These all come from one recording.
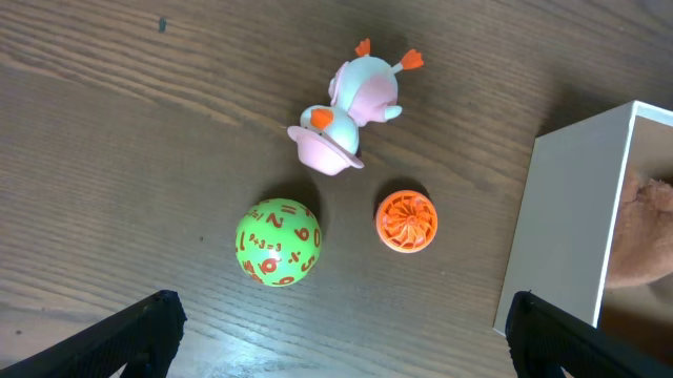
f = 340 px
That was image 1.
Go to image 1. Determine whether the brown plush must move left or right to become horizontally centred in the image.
Left
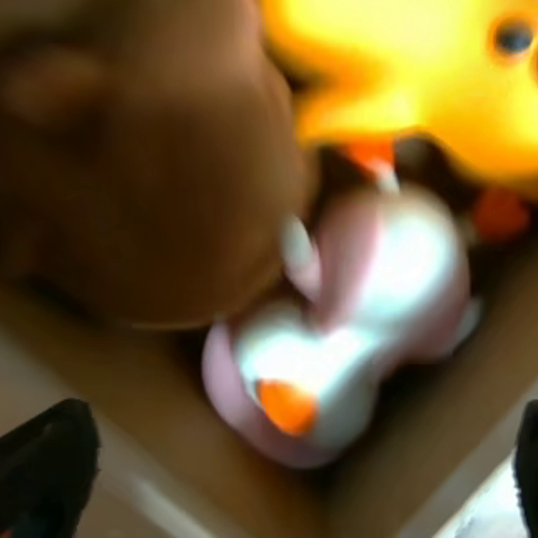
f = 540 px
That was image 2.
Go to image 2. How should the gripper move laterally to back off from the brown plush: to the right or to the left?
Right
